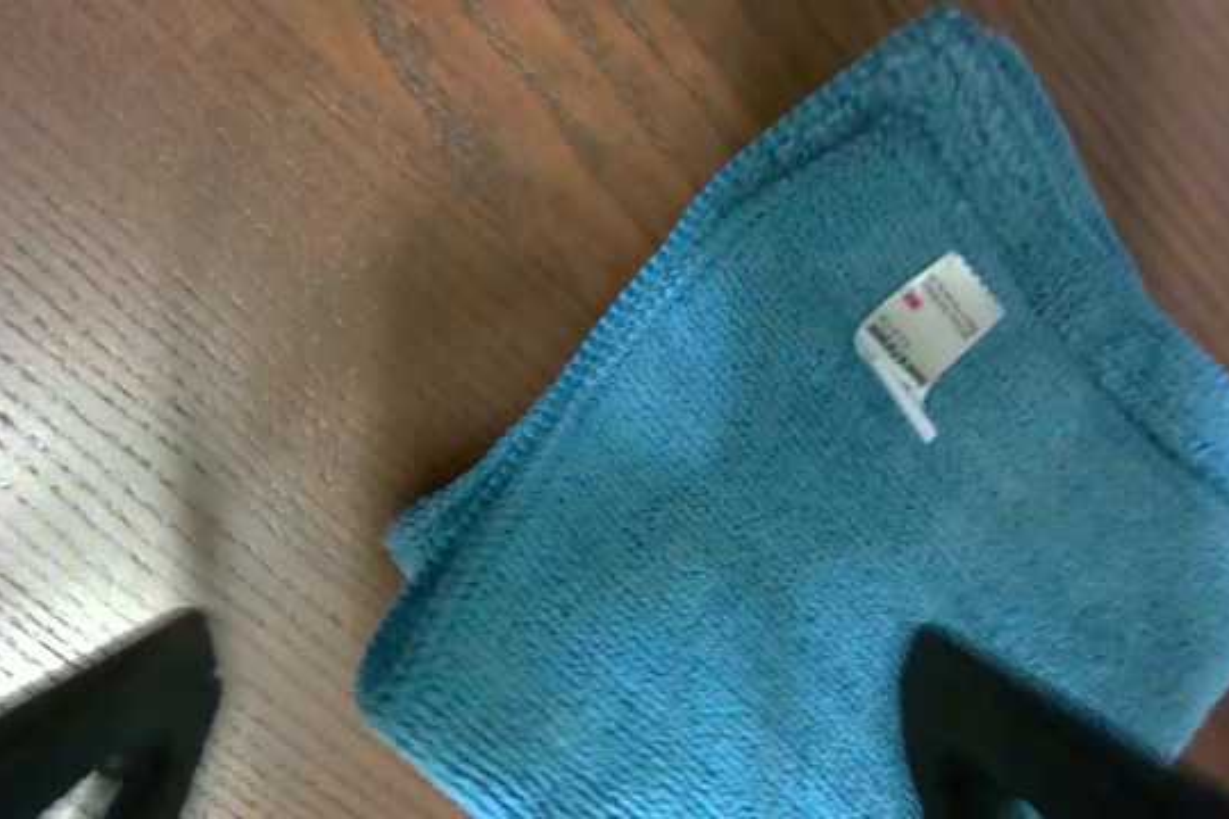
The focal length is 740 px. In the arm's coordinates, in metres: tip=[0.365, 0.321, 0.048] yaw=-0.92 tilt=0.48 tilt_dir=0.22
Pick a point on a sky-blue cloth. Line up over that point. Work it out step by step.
Sky-blue cloth: at (693, 553)
Going straight down, the gripper lands at: (504, 595)
Gap right in the image ≈ 0.037 m
Gap up in the image ≈ 0.007 m
Image right, in the arm's axes = (cos(yaw), sin(yaw)) = (cos(-0.92), sin(-0.92)) = (0.606, -0.796)
Image up, in the arm's axes = (-sin(yaw), cos(yaw)) = (0.796, 0.606)
Move = gap right × image right + gap up × image up = 0.037 × (0.606, -0.796) + 0.007 × (0.796, 0.606) = (0.028, -0.025) m
Goal = tip + move = (0.365, 0.321) + (0.028, -0.025) = (0.393, 0.296) m
Distance to move = √(0.028² + (-0.025)²) = 0.038 m
Lined up to begin with (within 0.02 m)? 0.038 ≥ 0.02, so no
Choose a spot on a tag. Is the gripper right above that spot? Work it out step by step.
Tag: at (931, 319)
Going straight down, the gripper lands at: (504, 595)
Gap right in the image ≈ 0.090 m
Gap up in the image ≈ 0.054 m
Image right, in the arm's axes = (cos(yaw), sin(yaw)) = (cos(-0.92), sin(-0.92)) = (0.606, -0.796)
Image up, in the arm's axes = (-sin(yaw), cos(yaw)) = (0.796, 0.606)
Move = gap right × image right + gap up × image up = 0.090 × (0.606, -0.796) + 0.054 × (0.796, 0.606) = (0.098, -0.039) m
Goal = tip + move = (0.365, 0.321) + (0.098, -0.039) = (0.463, 0.282) m
Distance to move = √(0.098² + (-0.039)²) = 0.105 m
Lined up (within 0.02 m)? 0.105 ≥ 0.02, so no
